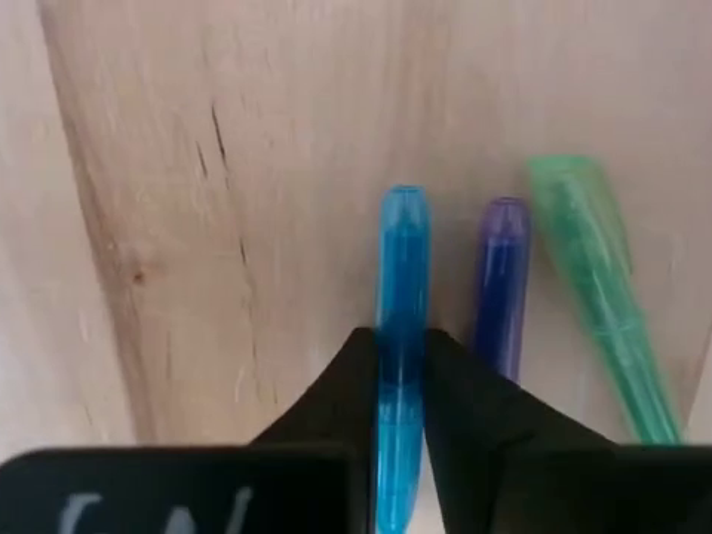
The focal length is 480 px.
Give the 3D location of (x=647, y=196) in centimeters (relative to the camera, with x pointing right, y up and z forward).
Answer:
(5.7, 1.4, 9.2)

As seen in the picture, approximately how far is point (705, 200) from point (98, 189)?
11.9 cm

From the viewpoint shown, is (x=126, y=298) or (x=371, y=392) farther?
(x=126, y=298)

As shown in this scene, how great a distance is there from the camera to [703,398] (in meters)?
0.107

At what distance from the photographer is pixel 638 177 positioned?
9.1 centimetres

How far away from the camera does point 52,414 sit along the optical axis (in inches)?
4.56

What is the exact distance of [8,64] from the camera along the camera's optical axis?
3.49 inches

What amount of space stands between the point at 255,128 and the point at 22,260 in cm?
5.9

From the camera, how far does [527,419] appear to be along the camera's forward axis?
65mm

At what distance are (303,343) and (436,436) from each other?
36 mm

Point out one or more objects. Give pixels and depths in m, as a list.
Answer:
- green marker [598, 303]: 0.096 m
- purple marker [503, 282]: 0.093 m
- blue marker [401, 321]: 0.097 m

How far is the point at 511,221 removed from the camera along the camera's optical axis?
3.58 inches

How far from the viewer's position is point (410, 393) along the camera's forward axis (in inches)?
4.01

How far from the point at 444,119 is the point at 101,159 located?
0.219 feet

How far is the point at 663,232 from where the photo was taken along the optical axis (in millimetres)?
95

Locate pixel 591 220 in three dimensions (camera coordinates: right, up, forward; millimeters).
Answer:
(45, 9, 91)

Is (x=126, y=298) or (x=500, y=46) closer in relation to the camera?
(x=500, y=46)
